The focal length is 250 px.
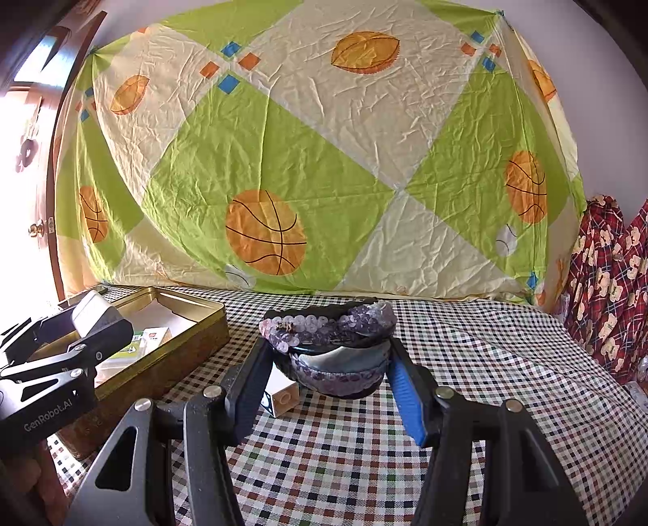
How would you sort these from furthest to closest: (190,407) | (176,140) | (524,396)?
1. (176,140)
2. (524,396)
3. (190,407)

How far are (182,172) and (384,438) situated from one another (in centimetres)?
53.2

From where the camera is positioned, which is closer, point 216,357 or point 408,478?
point 408,478

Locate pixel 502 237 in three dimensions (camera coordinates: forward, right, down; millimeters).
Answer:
(412, 359, -83)

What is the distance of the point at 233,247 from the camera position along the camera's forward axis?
441 mm

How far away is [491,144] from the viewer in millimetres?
362

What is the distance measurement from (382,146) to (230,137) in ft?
0.906

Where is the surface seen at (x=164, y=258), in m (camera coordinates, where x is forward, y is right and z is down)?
(0.476, -0.369, -0.045)

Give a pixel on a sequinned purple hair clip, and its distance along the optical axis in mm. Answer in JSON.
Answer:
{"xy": [330, 344], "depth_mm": 103}

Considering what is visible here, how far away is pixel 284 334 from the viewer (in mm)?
109

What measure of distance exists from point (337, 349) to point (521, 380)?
0.287 metres

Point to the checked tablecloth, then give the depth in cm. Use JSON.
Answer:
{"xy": [486, 364], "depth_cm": 26.6}

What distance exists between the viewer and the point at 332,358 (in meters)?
0.094

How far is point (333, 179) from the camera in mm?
403

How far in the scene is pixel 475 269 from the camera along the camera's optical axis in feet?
1.423

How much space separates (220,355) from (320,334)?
23.6cm

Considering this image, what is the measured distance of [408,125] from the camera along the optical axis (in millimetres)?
369

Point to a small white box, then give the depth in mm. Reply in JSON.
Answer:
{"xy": [283, 394], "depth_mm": 203}

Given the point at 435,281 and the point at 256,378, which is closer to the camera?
the point at 256,378

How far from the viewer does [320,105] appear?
0.364 metres
